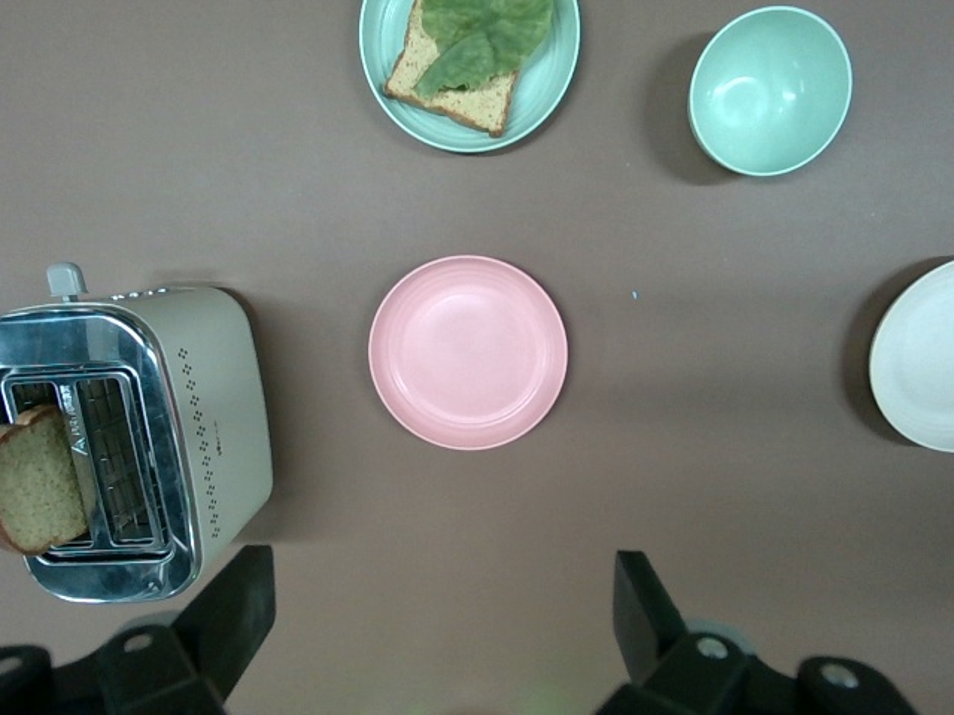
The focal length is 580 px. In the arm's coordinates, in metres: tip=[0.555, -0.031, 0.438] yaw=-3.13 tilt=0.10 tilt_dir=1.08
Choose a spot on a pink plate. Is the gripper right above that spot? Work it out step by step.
Pink plate: pixel (467, 350)
Spot straight below the gripper: (491, 350)
Gap right in the picture ≈ -0.025 m
Gap up in the picture ≈ -0.001 m
Picture right, in the arm's axes = (cos(yaw), sin(yaw)) = (cos(-3.13), sin(-3.13)) = (-1.000, -0.012)
Picture up, in the arm's axes = (-sin(yaw), cos(yaw)) = (0.012, -1.000)
Move = gap right * picture right + gap up * picture up = -0.025 * (-1.000, -0.012) + (-0.001) * (0.012, -1.000) = (0.025, 0.001) m
Goal = tip + move = (0.555, -0.031) + (0.025, 0.001) = (0.580, -0.030) m
Distance to move = sqrt(0.025^2 + 0.001^2) = 0.025 m
Lined up (within 0.02 m)? 0.025 >= 0.02, so no
